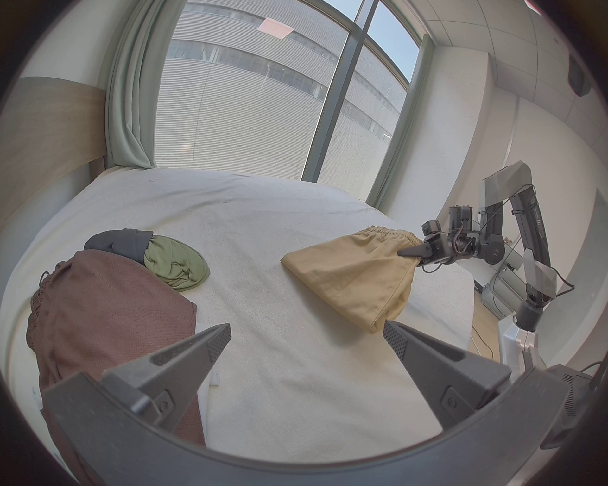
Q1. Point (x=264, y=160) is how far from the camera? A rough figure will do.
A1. Its depth is about 124 centimeters.

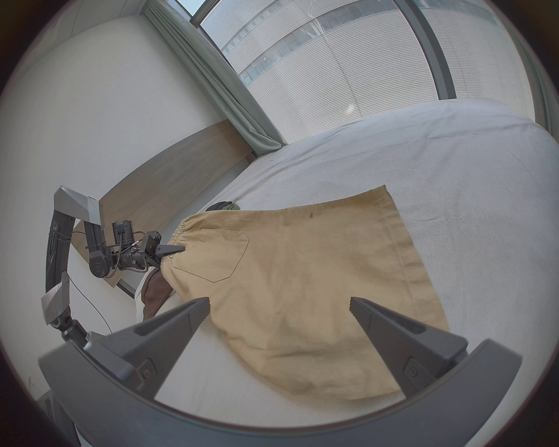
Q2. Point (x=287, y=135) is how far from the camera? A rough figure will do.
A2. Its depth is about 120 centimeters.

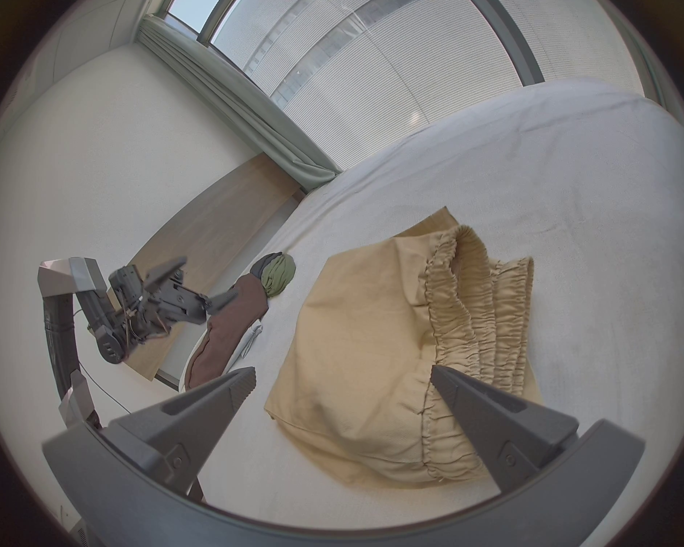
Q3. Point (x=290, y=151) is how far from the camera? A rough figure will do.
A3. Its depth is about 108 centimeters.

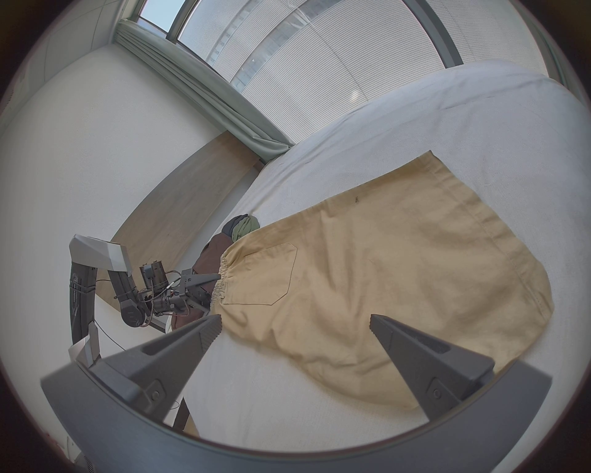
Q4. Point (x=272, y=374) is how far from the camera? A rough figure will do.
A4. Its depth is about 16 centimeters.

